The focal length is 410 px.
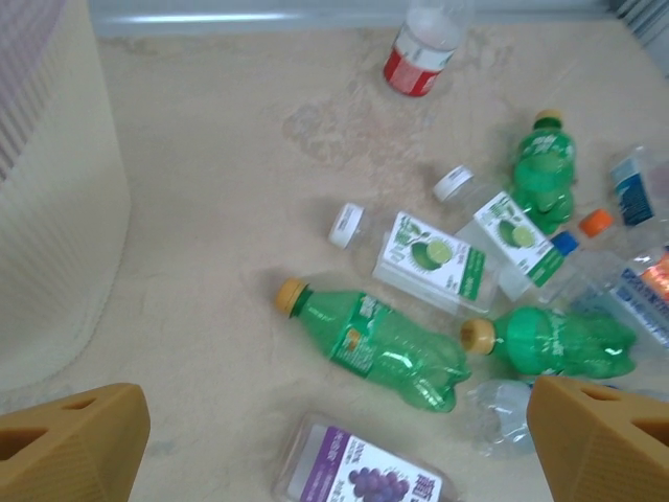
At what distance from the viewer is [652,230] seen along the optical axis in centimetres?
46.4

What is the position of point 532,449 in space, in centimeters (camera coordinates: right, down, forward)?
(15.8, 15.7, 31.6)

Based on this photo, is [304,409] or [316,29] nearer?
[304,409]

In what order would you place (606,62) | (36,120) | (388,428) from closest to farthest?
(36,120), (388,428), (606,62)

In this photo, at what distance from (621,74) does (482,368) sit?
1.842ft

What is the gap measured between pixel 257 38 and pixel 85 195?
1.061 ft

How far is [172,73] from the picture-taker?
42.2 cm

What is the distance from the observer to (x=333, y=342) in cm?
31.0

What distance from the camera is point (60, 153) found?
0.640 feet

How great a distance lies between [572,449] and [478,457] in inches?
12.35

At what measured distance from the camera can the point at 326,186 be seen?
16.37 inches

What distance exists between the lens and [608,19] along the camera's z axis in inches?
27.55

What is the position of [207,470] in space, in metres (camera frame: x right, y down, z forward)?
(-0.090, 0.162, 0.295)

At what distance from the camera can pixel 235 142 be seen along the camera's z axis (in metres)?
0.409

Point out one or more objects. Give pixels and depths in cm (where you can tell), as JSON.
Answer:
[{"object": "bin", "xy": [52, 208], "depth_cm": 19.9}, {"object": "lime-labelled clear bottle", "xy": [430, 261]}, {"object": "red-capped bottle", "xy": [417, 53], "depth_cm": 41.5}, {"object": "purple-labelled bottle", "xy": [365, 475], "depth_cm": 28.2}]

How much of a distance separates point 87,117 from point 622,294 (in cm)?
45.7

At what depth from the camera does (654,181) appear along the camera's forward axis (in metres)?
0.484

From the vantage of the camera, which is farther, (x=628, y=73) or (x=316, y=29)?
(x=628, y=73)
